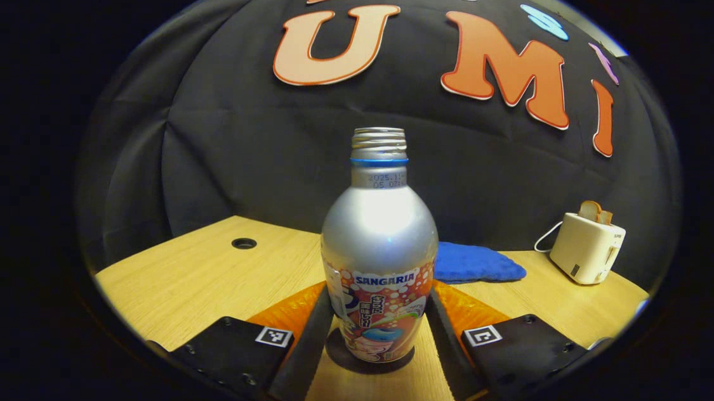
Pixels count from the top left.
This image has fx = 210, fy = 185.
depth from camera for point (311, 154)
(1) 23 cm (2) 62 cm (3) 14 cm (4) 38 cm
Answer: 4
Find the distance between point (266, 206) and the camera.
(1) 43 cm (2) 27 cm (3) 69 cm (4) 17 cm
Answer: 1
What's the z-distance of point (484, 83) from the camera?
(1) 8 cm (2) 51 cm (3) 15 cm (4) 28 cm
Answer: 4
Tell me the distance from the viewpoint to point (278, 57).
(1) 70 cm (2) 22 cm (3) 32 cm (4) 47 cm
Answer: 3
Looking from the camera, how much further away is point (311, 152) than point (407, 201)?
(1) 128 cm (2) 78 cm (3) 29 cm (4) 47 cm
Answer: 3
